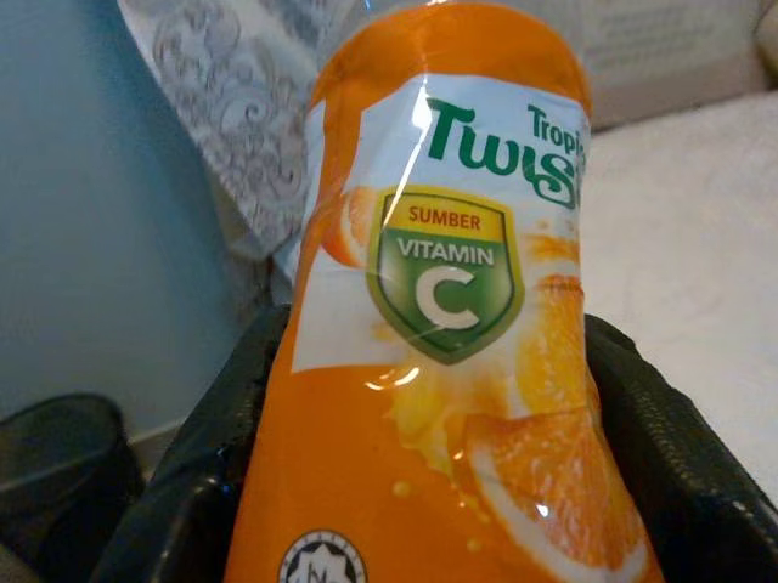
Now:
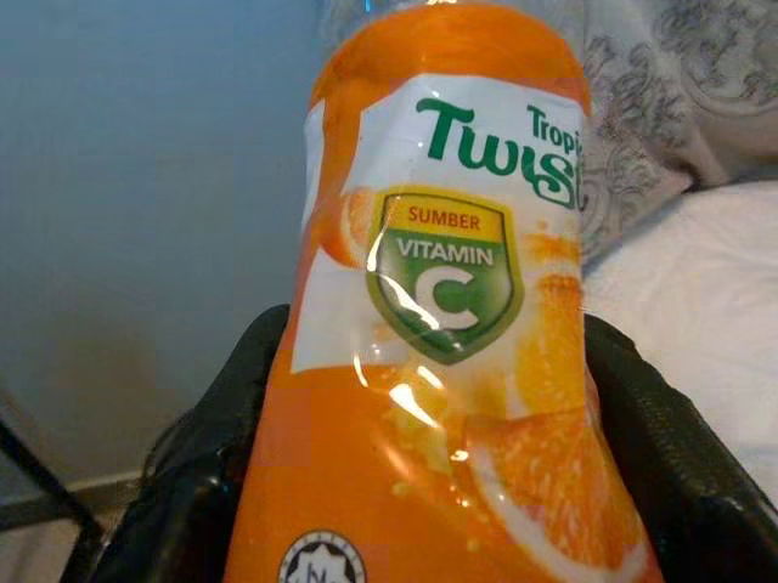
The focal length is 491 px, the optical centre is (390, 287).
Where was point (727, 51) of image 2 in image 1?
hidden
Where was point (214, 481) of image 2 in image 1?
on the gripper
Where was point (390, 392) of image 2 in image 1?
moved
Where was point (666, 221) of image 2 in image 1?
hidden
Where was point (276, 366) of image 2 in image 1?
on the gripper
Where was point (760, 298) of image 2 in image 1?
hidden
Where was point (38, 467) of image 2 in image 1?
out of view
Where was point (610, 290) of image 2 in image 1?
hidden
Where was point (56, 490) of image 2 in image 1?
out of view
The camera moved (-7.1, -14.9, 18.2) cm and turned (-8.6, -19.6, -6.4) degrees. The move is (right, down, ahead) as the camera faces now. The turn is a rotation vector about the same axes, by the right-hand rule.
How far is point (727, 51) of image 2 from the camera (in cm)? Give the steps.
Match in image 1: hidden, so can't triangulate
Depth ≈ 42.7 cm
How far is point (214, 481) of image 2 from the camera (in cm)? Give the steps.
Match in image 1: it moves with the camera, so can't triangulate
Depth ≈ 6.0 cm
